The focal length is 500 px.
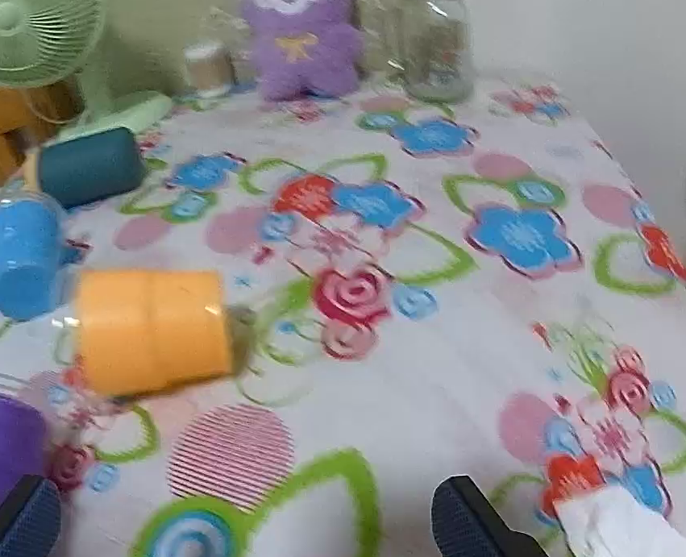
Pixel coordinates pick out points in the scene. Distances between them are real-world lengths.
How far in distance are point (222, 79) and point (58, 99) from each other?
28.2 centimetres

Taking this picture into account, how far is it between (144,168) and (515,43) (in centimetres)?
51.2

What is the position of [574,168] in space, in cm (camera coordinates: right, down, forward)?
(20.9, -10.2, 40.3)

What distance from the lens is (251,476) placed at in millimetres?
205

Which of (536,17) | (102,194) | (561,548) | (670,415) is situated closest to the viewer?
(561,548)

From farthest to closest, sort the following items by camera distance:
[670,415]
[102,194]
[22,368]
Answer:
[102,194], [22,368], [670,415]

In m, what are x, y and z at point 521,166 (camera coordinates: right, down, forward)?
(0.158, -0.099, 0.407)

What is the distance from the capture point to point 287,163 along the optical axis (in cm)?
44.1

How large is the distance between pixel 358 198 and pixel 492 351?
174 mm

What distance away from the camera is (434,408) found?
228mm

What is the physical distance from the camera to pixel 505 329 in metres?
0.26

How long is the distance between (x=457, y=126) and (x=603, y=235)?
0.20 meters

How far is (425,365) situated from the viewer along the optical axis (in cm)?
24.8

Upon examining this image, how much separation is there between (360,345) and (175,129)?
427mm

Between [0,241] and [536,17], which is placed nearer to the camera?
[0,241]

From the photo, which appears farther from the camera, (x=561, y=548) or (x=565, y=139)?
(x=565, y=139)

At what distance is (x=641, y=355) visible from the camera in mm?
240

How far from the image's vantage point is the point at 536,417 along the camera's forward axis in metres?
0.22

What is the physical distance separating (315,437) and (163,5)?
2.135 feet

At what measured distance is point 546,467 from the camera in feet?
0.65

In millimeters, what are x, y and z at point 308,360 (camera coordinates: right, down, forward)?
(-18, 43, 257)

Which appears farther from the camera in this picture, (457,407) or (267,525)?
(457,407)

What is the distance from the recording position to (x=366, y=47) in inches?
24.82
